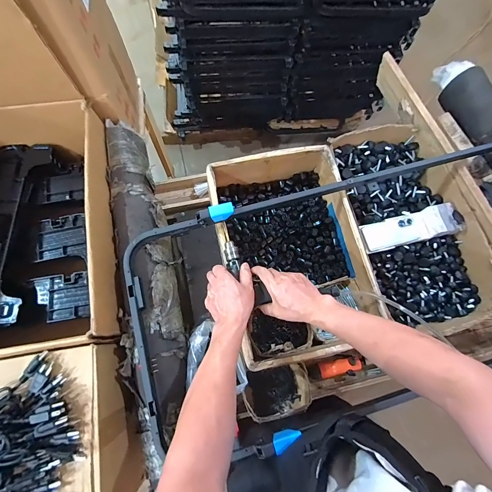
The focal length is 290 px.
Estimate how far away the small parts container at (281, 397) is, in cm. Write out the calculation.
Opposite edges: (242, 397), (310, 384)
Physical size ~ 18.3 cm
Apparent size = sqrt((310 - 242)**2 + (397 - 384)**2) = 69 px
Depth = focal length * physical size / apparent size = 290 * 18.3 / 69 = 76.9 cm
